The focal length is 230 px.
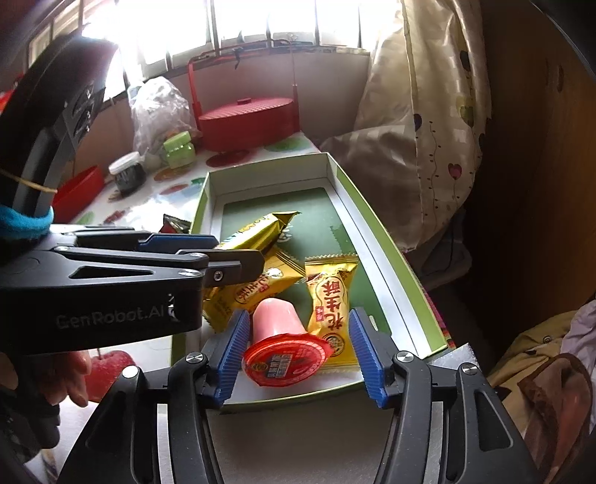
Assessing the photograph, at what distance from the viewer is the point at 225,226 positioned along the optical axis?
0.748 feet

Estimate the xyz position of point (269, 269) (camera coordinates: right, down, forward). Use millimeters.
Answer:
(-20, 12, 163)

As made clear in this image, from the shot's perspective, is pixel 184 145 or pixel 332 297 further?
pixel 184 145

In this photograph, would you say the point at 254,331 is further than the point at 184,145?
No

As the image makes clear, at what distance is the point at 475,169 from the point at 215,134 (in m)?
0.594

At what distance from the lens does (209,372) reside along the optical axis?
7.1 cm

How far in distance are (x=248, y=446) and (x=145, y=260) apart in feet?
0.361

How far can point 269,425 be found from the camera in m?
0.101

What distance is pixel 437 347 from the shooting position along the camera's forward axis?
0.101m

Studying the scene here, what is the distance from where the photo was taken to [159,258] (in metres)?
0.074

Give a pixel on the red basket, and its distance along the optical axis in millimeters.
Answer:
(247, 121), 365 millimeters

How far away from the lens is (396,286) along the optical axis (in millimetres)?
149

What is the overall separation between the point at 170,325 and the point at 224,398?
35mm

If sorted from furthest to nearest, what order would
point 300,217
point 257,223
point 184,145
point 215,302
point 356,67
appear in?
1. point 356,67
2. point 184,145
3. point 300,217
4. point 257,223
5. point 215,302

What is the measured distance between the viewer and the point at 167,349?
5.56 inches

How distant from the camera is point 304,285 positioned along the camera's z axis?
17.1cm

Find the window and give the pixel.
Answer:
(260, 26)

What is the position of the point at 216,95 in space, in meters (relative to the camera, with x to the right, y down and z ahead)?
(-0.212, -0.416, 0.473)

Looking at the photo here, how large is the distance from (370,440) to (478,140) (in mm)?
604
